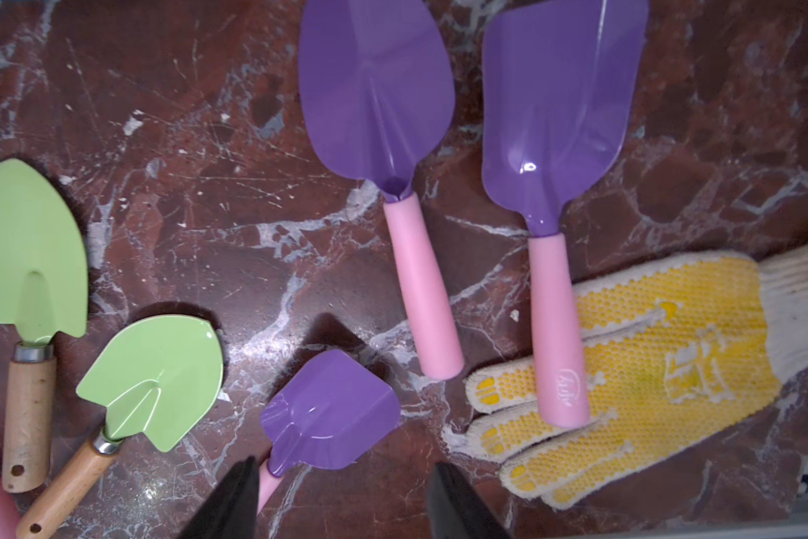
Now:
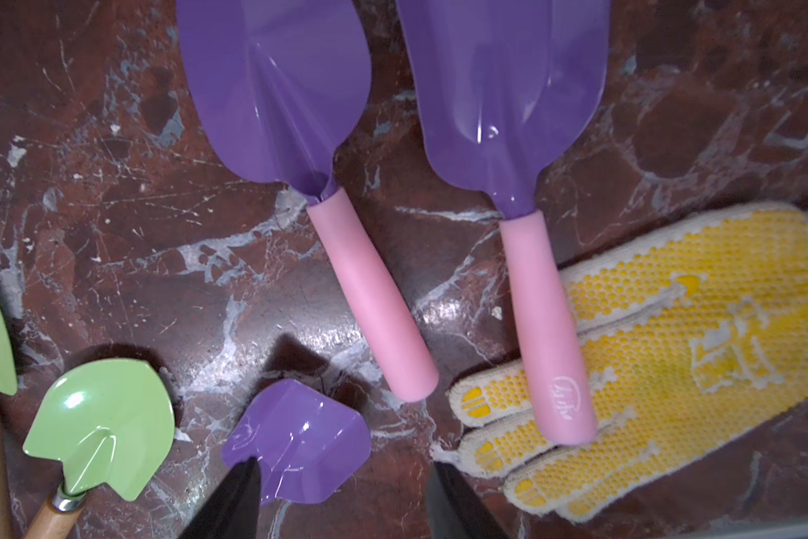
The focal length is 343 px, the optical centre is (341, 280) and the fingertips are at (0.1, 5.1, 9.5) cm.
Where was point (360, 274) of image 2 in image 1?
[418, 265]
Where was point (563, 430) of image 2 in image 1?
[563, 415]
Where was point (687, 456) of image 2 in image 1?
[654, 456]
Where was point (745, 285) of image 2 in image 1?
[710, 315]
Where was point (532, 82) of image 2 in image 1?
[569, 132]
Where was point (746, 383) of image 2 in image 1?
[705, 397]
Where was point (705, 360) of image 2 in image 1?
[675, 374]
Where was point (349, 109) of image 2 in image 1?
[433, 129]
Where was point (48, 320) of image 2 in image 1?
[124, 273]
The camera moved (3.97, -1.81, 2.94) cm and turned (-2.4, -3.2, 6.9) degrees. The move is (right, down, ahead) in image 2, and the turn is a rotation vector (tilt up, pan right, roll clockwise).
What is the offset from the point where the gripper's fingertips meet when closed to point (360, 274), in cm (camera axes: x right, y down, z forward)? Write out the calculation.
In image 1: (418, 265)
Lens distortion: small
Without the rotation = (418, 265) rotated by (2.4, 3.2, -6.9) degrees = (435, 240)
Parallax in x = 435 − 360 = 75 px
Pixels from centre = 435 − 341 = 94 px
Depth = (focal length × move right − pixels from centre × move ahead) / parallax = (343 × 3.97 − 94 × 2.94) / 75 = (1361.71 − 276.36) / 75 = 1085.35 / 75 = 14.5 cm
Right of the camera = (x − centre x) × depth / focal length = (360 − 341) × 14.5 / 343 = 0.8 cm
Down from the camera = (y − centre y) × depth / focal length = (274 − 280) × 14.5 / 343 = -0.3 cm
Offset = (right, down, depth) − fingertips = (0.8, -0.3, 14.5) − (0.1, 5.1, 9.5) = (0.7, -5.4, 5.0) cm
Would closing now pinch that exact spot? no
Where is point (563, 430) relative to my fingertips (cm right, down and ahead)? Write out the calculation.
In image 1: (563, 415)
Lens distortion: small
Without the rotation = (563, 415) rotated by (2.4, 3.2, -6.9) degrees = (602, 374)
Parallax in y = 374 − 430 = -56 px
Pixels from centre = 374 − 280 = 94 px
Depth = (focal length × move down − pixels from centre × move ahead) / parallax = (343 × (-1.81) − 94 × 2.94) / (-56) = (-620.83 − 276.36) / (-56) = -897.19 / (-56) = 16.0 cm
Right of the camera ≈ 10.4 cm
Down from the camera ≈ 6.6 cm
Offset = (right, down, depth) − fingertips = (10.4, 6.6, 16.0) − (0.1, 5.1, 9.5) = (10.3, 1.5, 6.5) cm
Would closing now pinch that exact spot? no
